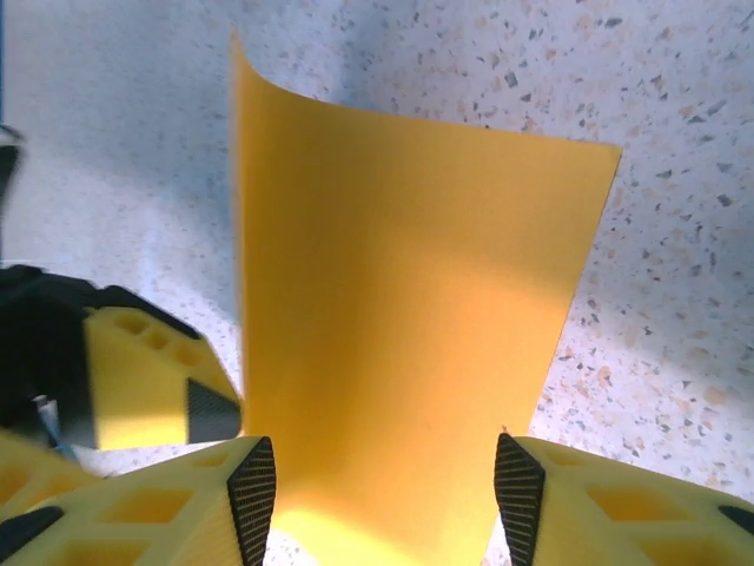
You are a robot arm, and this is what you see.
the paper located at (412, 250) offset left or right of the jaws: 1.0 centimetres right
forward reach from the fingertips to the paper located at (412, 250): 8.2 centimetres
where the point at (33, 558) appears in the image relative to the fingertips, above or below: below
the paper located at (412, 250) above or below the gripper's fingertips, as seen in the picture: above
